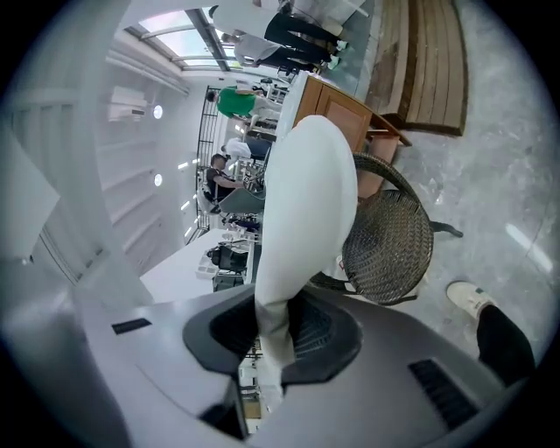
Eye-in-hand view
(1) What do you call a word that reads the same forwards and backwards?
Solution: A palindrome
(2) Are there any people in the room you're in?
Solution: Yes, there are several people in the room.
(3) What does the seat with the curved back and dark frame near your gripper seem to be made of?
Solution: It seems to be made of woven wicker or rattan.
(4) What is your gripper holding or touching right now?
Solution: A long, white, soft-looking object
(5) When you look at this picture and think about how far things are from the camera, which would you say is nearer, the chair seen at (388,240) or the point at (246,211)?
Solution: The chair seen at (388,240)
(6) Quick check: how far is the point at (285,116) from the chair seen at (388,240)? No need to be exact. Don't use digits.
Solution: Seventy-four centimetres
